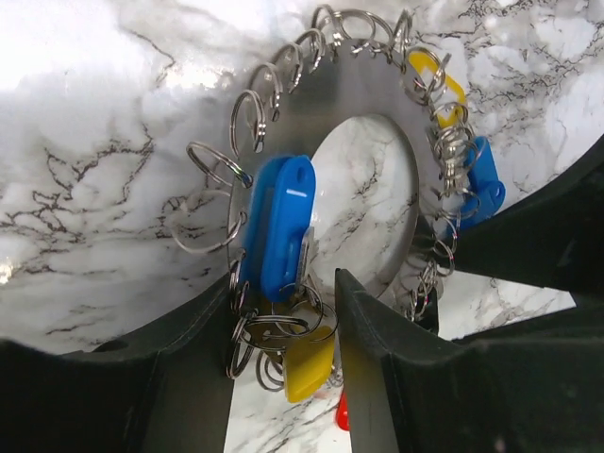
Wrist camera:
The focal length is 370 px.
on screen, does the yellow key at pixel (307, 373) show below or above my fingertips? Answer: Below.
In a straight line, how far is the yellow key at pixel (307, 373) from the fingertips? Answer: 3.9 centimeters.
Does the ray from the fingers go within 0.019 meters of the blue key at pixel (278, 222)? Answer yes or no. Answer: No.
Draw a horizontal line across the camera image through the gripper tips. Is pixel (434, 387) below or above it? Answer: Below.
